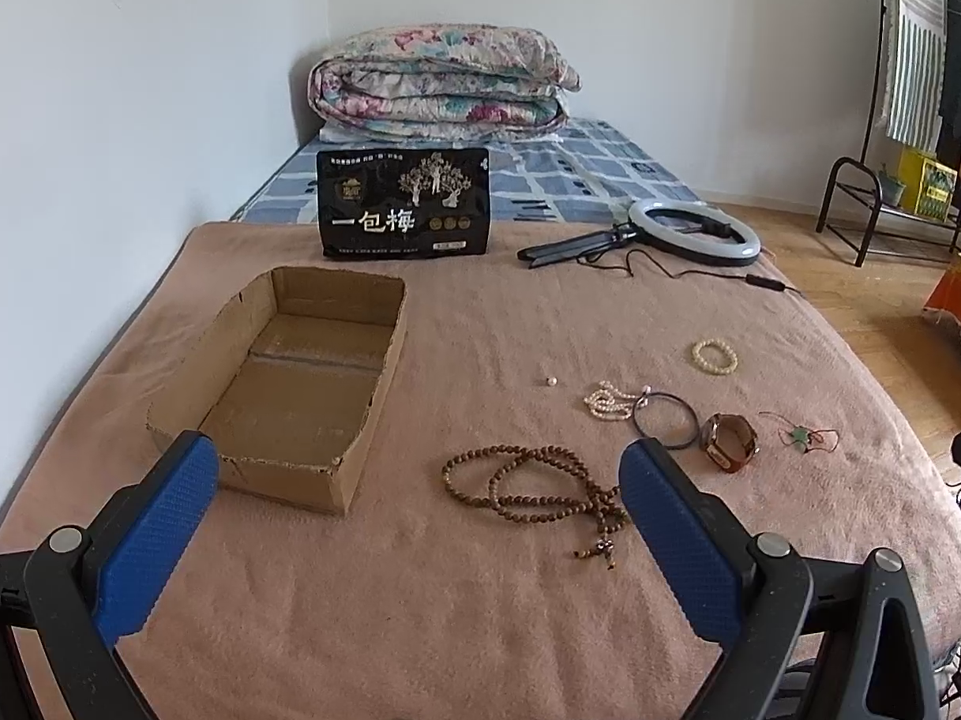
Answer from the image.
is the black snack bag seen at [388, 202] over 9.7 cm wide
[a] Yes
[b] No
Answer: [a]
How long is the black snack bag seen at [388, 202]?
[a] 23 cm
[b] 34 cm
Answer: [a]
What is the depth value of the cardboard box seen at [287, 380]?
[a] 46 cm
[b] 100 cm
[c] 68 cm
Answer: [a]
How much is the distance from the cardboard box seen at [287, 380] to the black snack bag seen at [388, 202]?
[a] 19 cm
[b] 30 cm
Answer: [b]
